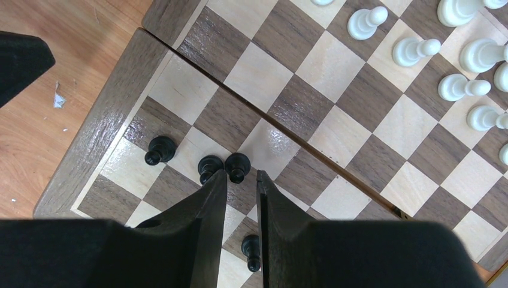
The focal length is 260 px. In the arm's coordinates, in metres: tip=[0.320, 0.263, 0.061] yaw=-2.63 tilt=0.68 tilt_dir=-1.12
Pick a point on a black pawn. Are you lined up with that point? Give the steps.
Black pawn: pixel (238, 163)
Spot straight below the gripper: (241, 176)
Offset right in the picture: about -0.002 m
Offset up in the picture: about 0.007 m
Picture right, in the arm's axes = (cos(yaw), sin(yaw)) = (cos(-2.63), sin(-2.63)) = (-0.872, -0.490)
Picture up, in the arm's axes = (-sin(yaw), cos(yaw)) = (0.490, -0.872)
Move = offset right * picture right + offset up * picture up = -0.002 * (-0.872, -0.490) + 0.007 * (0.490, -0.872) = (0.005, -0.005) m
Goal = tip + move = (0.320, 0.263) + (0.005, -0.005) = (0.325, 0.258) m
Length of the move = sqrt(0.005^2 + (-0.005)^2) = 0.007 m
Lined up (within 0.02 m)? 0.007 < 0.02, so yes
